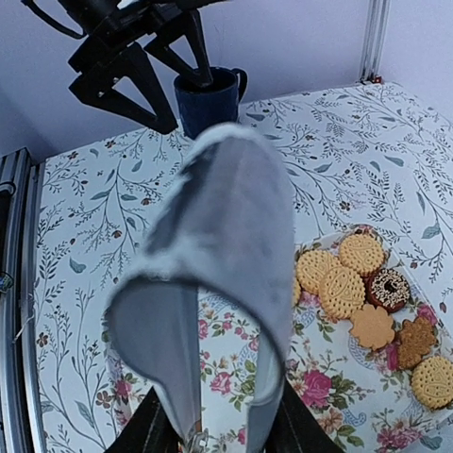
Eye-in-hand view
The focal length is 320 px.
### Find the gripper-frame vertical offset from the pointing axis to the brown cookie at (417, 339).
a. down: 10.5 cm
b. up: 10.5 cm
a

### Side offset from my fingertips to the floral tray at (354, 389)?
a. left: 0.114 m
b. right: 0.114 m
b

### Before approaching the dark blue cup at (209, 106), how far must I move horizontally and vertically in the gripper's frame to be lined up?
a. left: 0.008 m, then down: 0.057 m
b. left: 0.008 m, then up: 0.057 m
b

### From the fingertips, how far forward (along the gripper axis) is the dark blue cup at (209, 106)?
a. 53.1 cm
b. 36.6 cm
b

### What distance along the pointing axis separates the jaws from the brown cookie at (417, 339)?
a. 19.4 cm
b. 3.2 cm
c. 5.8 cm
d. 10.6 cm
d

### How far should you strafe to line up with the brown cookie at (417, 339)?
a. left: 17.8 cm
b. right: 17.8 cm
b

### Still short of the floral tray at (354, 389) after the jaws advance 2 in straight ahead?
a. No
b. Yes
b

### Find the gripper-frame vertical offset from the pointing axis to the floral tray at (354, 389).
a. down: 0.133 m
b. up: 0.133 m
a

